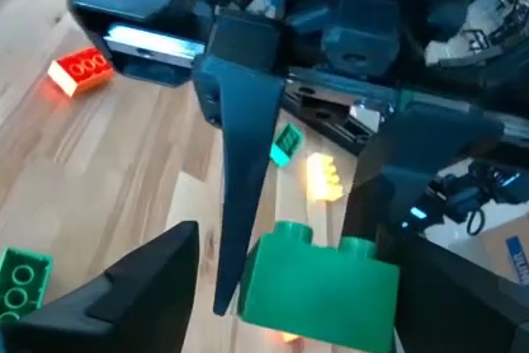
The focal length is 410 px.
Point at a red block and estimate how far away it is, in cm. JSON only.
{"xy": [81, 71], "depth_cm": 40.9}
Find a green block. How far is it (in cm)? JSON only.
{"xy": [319, 290], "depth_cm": 9.5}
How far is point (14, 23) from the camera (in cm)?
41.4
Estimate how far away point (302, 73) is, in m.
0.146
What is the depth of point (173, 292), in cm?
8.2
